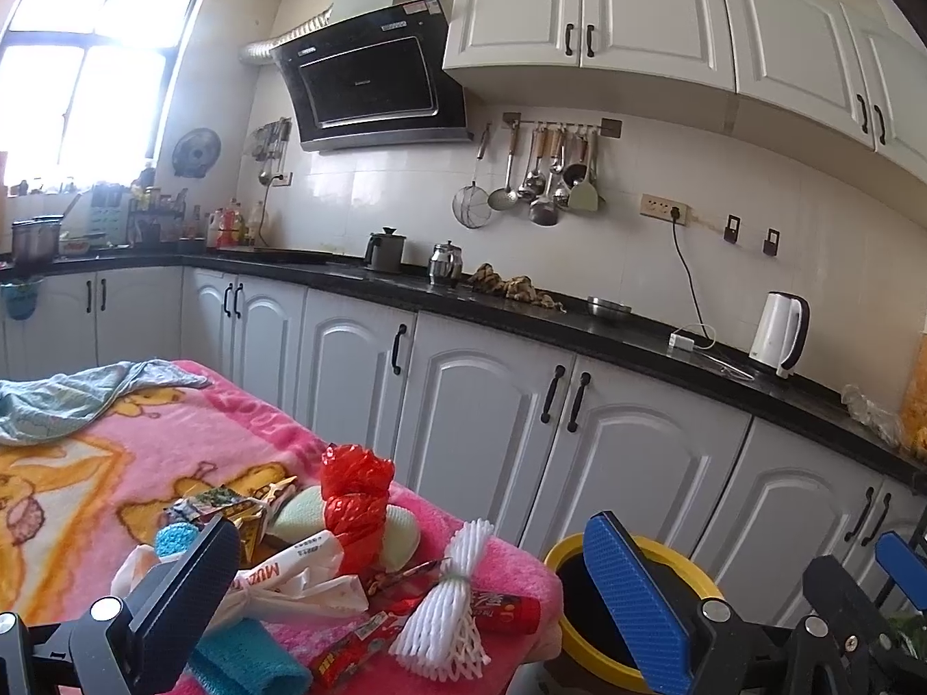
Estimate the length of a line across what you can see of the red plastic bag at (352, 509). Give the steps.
Actual size: about 4.9 cm
Endpoints: (324, 509), (385, 509)
Size in pixels = 385 - 324 = 61 px
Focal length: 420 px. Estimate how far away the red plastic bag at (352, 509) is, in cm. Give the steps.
Distance = focal length * actual size / size in pixels = 420 * 4.9 / 61 = 33.7 cm
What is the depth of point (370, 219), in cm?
169.6
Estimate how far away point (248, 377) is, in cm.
147.3
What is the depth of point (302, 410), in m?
1.330
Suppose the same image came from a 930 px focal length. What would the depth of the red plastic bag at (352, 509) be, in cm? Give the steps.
Distance = focal length * actual size / size in pixels = 930 * 4.9 / 61 = 74.7 cm
